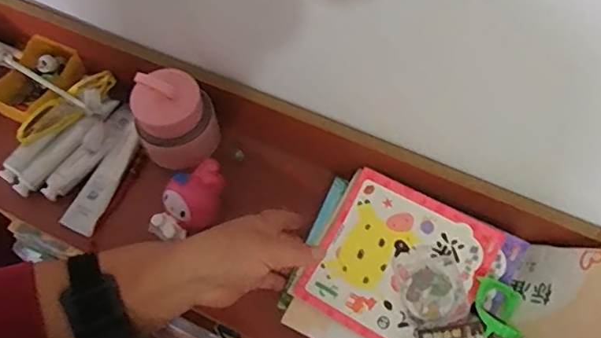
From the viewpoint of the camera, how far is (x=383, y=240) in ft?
1.626

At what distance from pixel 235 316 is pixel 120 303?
5.25 inches

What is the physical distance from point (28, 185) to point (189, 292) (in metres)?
0.271

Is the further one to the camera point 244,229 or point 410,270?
point 410,270

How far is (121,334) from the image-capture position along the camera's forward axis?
0.380 metres

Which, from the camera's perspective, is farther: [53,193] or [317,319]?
[53,193]

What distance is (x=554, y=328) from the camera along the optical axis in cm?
42.9

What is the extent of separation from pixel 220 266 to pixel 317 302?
11.6 centimetres

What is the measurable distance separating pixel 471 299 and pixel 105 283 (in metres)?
0.300

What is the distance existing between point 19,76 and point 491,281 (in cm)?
54.7

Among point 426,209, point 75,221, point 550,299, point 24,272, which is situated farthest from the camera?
point 75,221

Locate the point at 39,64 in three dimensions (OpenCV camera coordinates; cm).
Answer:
(-29.4, -11.9, 60.8)

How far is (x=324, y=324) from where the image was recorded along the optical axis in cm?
47.0

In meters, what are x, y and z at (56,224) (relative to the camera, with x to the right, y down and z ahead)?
(-0.254, 0.058, 0.561)

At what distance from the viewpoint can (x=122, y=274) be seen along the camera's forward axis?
38.7 cm

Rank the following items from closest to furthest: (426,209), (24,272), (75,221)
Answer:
(24,272), (426,209), (75,221)

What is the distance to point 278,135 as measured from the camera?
1.951ft

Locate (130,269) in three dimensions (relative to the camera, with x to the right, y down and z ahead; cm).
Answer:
(-12.4, 7.3, 39.2)

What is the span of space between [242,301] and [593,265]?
29.5 centimetres

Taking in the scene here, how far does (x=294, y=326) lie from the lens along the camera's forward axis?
0.473 metres

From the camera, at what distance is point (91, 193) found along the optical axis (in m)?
0.561

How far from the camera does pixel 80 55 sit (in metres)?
0.609

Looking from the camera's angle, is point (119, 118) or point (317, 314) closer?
point (317, 314)
